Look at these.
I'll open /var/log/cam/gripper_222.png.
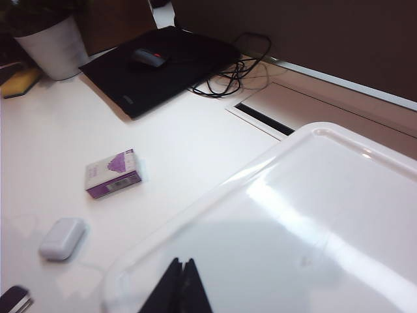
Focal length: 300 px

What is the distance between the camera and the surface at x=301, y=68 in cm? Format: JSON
{"estimate_cm": 55.2}
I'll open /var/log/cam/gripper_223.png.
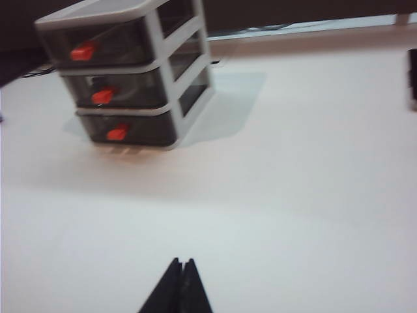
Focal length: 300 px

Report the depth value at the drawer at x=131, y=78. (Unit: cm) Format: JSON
{"estimate_cm": 30.9}
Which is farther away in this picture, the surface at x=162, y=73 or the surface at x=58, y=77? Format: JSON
{"estimate": "surface at x=58, y=77"}
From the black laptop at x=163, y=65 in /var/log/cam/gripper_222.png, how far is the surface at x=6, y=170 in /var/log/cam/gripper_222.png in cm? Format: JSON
{"estimate_cm": 37.2}
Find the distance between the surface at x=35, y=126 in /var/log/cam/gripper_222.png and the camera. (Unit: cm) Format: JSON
{"estimate_cm": 64.8}
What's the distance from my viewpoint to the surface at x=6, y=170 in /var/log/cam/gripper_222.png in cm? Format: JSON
{"estimate_cm": 55.0}
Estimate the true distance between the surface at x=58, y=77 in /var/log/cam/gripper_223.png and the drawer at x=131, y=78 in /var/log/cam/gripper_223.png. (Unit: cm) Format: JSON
{"estimate_cm": 43.8}
